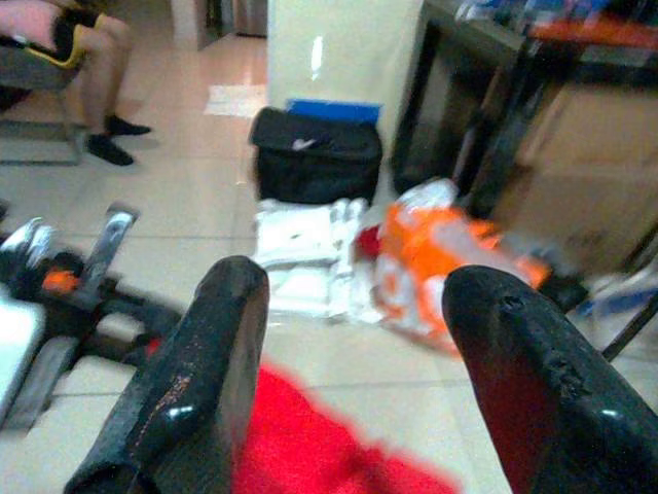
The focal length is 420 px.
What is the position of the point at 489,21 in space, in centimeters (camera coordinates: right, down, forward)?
(41.2, -56.8, 105.5)

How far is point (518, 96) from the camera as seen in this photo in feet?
3.149

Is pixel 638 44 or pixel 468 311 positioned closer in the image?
pixel 468 311

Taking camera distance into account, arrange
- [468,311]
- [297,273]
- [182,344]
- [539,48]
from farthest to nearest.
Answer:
[297,273]
[539,48]
[468,311]
[182,344]

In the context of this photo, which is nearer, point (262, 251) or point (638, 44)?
point (638, 44)

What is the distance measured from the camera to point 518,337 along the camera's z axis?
0.236 ft

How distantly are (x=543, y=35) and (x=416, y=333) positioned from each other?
752 mm

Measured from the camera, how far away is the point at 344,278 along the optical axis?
1.160 m

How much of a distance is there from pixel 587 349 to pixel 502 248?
929 millimetres

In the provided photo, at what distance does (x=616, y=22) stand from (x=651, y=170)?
0.365 meters

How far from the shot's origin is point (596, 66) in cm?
91.3

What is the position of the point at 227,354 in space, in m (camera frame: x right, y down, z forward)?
(-0.016, 0.017, 0.064)

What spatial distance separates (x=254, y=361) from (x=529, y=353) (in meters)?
0.050

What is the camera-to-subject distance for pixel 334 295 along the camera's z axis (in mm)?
1137

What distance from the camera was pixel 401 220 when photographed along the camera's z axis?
3.327ft

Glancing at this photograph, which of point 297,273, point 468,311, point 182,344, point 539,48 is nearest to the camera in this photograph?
point 182,344

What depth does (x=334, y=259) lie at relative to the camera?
119.6 cm

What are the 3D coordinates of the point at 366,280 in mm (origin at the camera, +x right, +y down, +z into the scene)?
(103, 102, 1140)

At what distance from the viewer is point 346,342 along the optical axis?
1.065m

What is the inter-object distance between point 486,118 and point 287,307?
0.736m

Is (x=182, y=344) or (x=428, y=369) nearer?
(x=182, y=344)

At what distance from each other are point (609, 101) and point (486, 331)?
44.49 inches

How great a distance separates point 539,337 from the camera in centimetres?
6.8
